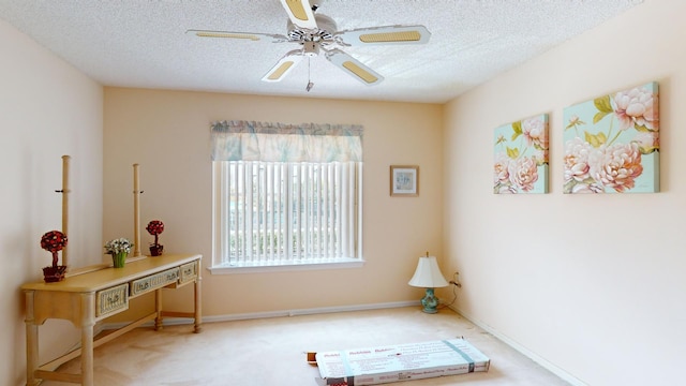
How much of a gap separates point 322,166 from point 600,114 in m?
2.57

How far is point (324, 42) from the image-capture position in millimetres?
2090

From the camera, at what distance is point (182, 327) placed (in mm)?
3592

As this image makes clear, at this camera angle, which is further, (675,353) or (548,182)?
(548,182)

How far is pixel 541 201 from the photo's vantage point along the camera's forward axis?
112 inches

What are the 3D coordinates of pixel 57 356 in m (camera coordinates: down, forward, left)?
(1.23, 2.83, 2.15)

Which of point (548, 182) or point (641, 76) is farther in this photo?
point (548, 182)

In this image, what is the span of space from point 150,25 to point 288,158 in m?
1.87

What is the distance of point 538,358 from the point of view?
2.85 metres

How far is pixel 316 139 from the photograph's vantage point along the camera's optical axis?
4035 mm

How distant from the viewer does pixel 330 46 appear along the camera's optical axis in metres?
2.60

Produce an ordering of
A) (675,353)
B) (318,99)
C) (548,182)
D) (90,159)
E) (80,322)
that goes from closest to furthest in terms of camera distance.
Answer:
(675,353) < (80,322) < (548,182) < (90,159) < (318,99)

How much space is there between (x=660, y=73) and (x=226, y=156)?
3.41 m

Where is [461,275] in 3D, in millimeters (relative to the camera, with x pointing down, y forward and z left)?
(869, 3986, -1255)

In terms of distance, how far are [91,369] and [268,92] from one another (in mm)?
2717

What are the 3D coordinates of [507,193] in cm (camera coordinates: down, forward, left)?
(0, 320, -140)

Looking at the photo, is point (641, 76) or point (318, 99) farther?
point (318, 99)

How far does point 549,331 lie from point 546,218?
828 mm

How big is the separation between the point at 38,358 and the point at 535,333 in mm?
3477

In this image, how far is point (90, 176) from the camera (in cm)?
336

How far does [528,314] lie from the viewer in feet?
9.74

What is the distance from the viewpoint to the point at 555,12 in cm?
217

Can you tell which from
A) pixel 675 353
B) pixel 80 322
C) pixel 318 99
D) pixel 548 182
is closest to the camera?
pixel 675 353
